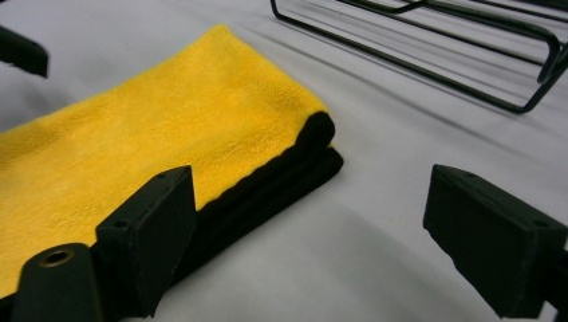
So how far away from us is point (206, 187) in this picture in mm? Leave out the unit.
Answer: 148
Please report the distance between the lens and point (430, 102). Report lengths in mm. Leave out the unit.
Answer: 175
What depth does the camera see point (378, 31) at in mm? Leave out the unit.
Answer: 221
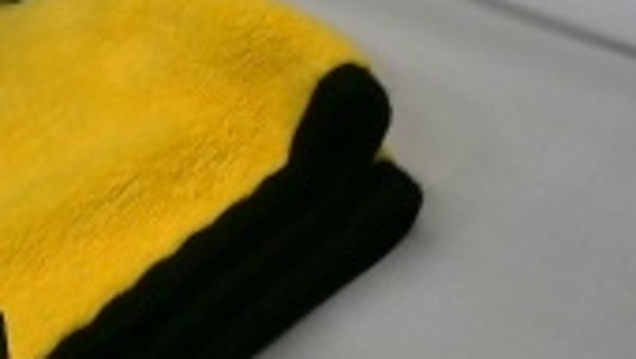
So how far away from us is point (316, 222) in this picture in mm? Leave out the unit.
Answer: 153
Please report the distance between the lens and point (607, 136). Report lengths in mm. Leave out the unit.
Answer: 170
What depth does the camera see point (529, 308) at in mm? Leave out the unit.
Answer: 147
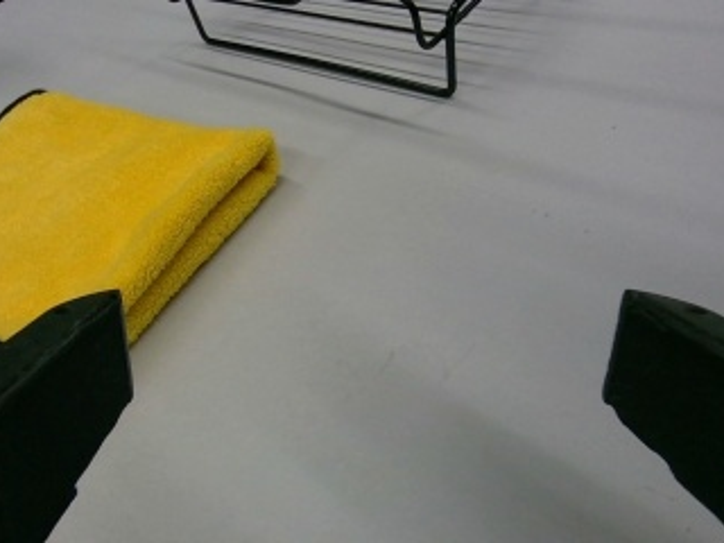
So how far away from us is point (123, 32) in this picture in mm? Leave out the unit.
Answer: 381
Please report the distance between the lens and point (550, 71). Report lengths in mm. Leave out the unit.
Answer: 245
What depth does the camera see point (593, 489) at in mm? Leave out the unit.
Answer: 129
